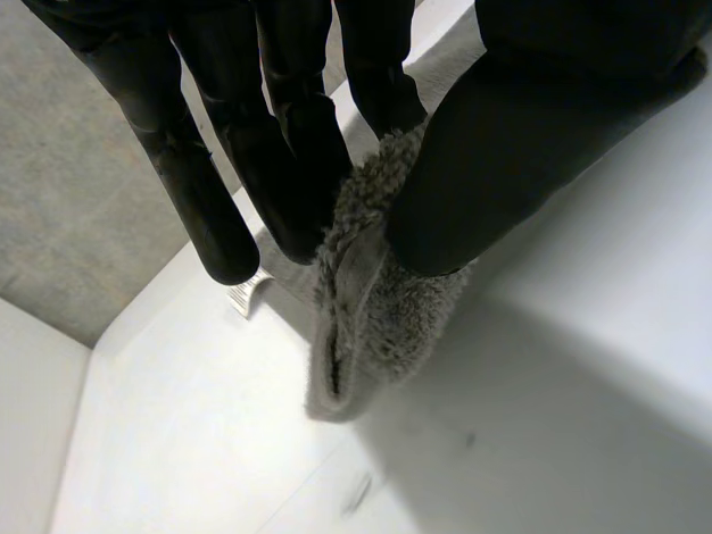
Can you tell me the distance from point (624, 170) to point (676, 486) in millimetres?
135

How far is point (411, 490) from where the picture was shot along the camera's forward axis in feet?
0.534

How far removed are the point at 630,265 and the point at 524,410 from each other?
0.070 m

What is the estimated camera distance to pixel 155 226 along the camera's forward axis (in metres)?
0.663

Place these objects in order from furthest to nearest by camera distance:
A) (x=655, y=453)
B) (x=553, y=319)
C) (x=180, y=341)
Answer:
(x=180, y=341) → (x=553, y=319) → (x=655, y=453)

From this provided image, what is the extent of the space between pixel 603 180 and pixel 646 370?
99mm

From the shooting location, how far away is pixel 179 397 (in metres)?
0.359

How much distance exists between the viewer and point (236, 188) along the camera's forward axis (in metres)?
0.685

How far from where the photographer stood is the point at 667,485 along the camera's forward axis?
0.396 ft

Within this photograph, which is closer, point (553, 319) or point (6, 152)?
point (553, 319)

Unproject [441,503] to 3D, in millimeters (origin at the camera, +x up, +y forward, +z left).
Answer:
(-82, 152, -30)

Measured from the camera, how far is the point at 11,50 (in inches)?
21.07

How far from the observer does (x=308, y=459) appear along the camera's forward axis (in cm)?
21.2

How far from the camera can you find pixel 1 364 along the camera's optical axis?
0.501 metres

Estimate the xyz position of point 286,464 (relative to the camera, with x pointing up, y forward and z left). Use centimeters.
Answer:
(-9.9, 22.2, 3.5)

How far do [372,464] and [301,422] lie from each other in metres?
0.061

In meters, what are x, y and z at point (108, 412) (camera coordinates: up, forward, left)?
(-0.148, 0.449, 0.251)

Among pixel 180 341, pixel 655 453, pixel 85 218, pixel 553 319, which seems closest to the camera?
pixel 655 453

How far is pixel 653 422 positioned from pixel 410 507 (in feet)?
0.278

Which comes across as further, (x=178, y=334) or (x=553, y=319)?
(x=178, y=334)

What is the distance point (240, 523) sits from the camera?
0.216 m

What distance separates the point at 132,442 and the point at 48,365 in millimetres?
278
